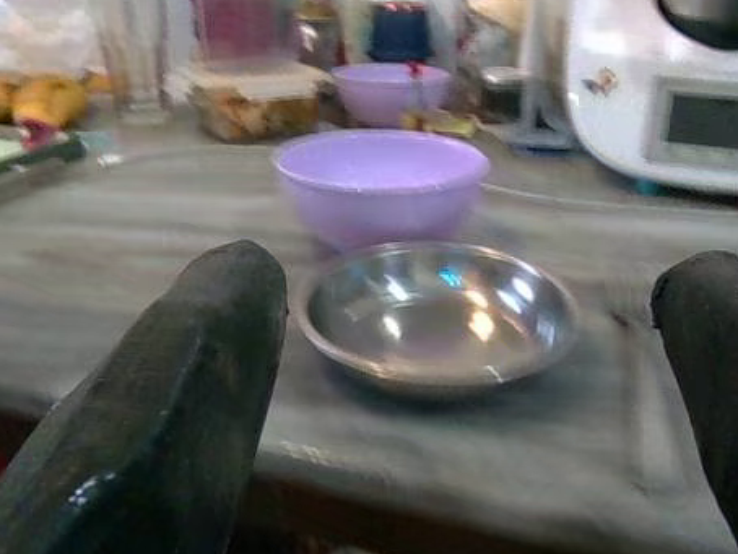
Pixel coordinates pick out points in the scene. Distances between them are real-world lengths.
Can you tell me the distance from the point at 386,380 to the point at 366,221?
131mm

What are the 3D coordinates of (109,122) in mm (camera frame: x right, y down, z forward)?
(-311, -187, 805)

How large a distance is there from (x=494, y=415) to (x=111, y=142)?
1.929 feet

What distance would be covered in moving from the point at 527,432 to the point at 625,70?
1.418 feet

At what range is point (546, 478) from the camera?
258mm

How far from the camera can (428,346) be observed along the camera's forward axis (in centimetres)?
33.8

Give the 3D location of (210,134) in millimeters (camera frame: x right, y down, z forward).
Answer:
(-182, -166, 764)

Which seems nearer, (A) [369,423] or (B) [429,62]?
(A) [369,423]

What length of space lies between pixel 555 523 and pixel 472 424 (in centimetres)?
5.6

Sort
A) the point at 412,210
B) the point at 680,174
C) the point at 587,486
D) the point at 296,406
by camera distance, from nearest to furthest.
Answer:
the point at 587,486, the point at 296,406, the point at 412,210, the point at 680,174

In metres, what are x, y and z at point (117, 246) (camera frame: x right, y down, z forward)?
(-0.172, -0.022, 0.463)

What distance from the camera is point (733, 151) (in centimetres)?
53.3

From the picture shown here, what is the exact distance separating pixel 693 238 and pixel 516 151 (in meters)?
0.253

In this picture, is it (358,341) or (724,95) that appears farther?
(724,95)

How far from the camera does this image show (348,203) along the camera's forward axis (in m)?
0.384

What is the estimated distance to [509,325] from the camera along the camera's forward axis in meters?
0.341

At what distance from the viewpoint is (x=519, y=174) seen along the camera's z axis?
2.052 ft

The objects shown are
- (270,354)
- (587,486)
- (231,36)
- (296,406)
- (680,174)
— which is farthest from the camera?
(231,36)

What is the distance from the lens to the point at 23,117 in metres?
0.720

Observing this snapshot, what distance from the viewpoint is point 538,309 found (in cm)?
33.6

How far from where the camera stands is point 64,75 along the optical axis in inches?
29.68

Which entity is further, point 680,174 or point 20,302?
point 680,174

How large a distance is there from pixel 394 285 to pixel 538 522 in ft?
0.533
